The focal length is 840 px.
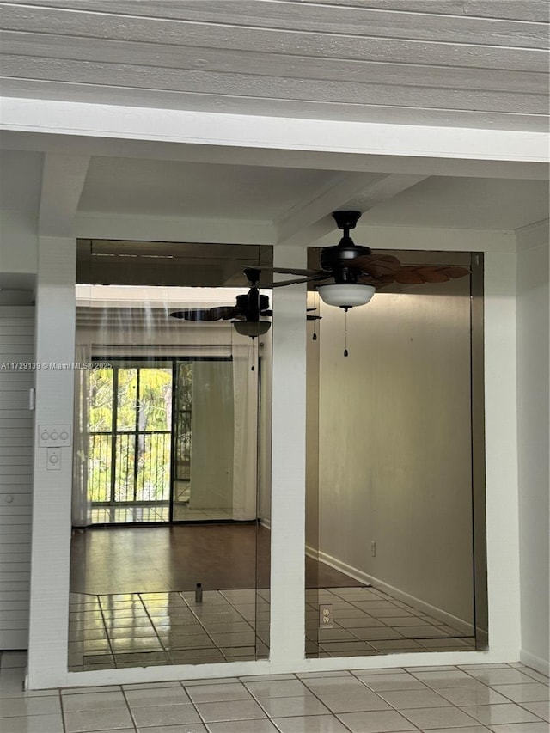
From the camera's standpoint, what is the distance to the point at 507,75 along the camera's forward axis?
231 cm

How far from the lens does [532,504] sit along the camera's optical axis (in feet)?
16.1

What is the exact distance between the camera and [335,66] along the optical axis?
7.36 feet

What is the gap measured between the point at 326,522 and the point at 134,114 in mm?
3165

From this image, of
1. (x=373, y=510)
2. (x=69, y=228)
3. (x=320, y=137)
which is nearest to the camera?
(x=320, y=137)

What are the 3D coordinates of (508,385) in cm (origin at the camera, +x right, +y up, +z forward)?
(141, -11, 506)

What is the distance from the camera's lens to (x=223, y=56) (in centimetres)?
218

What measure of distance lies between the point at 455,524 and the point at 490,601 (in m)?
0.49

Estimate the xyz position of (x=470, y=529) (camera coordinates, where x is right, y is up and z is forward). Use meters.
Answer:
(1.18, -0.99, 5.06)

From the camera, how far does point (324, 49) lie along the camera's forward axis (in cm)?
213

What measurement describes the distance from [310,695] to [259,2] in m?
3.50

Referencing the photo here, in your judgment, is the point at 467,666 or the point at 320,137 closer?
the point at 320,137

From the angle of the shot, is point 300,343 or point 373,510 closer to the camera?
point 300,343

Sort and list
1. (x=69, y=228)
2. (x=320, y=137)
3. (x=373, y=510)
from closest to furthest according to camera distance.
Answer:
(x=320, y=137)
(x=69, y=228)
(x=373, y=510)

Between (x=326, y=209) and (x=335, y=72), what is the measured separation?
5.61 ft

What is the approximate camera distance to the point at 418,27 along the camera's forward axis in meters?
2.00

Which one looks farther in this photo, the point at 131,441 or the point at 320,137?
the point at 131,441

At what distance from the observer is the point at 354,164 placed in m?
2.90

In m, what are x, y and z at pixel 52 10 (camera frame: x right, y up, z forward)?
(-0.51, 0.81, 1.91)

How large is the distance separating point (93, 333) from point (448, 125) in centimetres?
253

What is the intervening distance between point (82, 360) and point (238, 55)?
276 cm

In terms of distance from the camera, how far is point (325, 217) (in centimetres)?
420

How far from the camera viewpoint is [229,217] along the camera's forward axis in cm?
477
